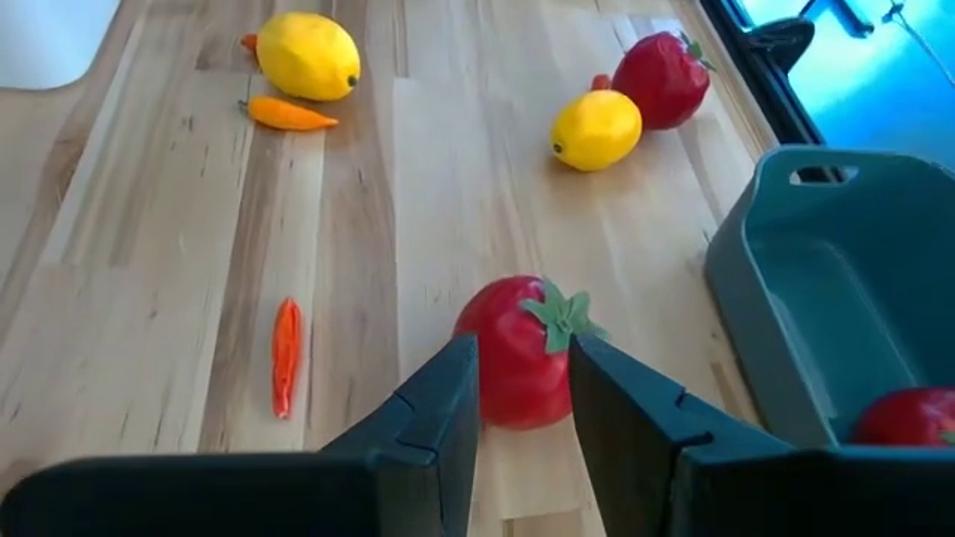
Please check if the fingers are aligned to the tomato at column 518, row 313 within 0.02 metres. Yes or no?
No.

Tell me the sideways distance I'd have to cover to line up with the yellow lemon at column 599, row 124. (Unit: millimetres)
Right 61 millimetres.

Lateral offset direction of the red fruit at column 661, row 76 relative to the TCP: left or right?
Right.

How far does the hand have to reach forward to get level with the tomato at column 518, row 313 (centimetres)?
About 8.7 centimetres.

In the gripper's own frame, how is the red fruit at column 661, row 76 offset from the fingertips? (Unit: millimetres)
Right 108 millimetres; up 63 millimetres; forward 256 millimetres.

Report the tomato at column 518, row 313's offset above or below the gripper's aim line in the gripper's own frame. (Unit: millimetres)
Down 33 millimetres.

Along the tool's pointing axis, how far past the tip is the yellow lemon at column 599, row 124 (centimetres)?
About 22.4 centimetres.

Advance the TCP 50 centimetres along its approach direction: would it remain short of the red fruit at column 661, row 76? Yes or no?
No.

